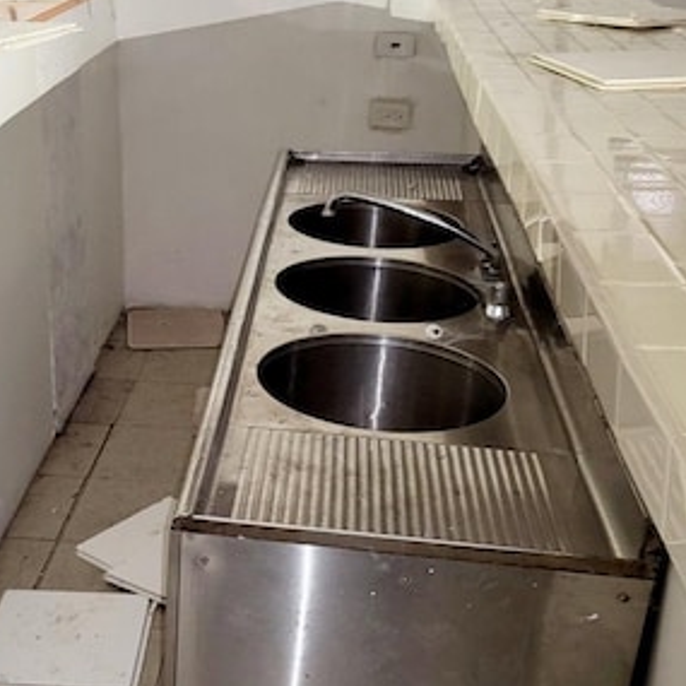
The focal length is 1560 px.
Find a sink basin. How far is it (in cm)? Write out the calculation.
Pixel: (381, 383)
Opposite edges: (258, 369), (506, 395)
Apparent span = sqrt((506 - 258)**2 + (395 - 369)**2) = 249 px
True span ~ 32.2 cm
Distance = focal length * true span / apparent span = 1560 * 32.2 / 249 = 201.7 cm
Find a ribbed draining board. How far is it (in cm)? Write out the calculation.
Pixel: (398, 489)
Opposite edges: (239, 472), (552, 506)
Apparent span = sqrt((552 - 239)**2 + (506 - 472)**2) = 315 px
True span ~ 32.6 cm
Distance = focal length * true span / apparent span = 1560 * 32.6 / 315 = 161.4 cm
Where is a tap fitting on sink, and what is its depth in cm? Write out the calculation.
Pixel: (453, 232)
Opposite edges: (333, 196), (506, 285)
Apparent span = sqrt((506 - 333)**2 + (285 - 196)**2) = 195 px
True span ~ 25.7 cm
Distance = focal length * true span / apparent span = 1560 * 25.7 / 195 = 205.6 cm
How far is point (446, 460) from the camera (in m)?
1.68
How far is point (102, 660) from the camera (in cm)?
258.8
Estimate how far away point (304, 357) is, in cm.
198.9
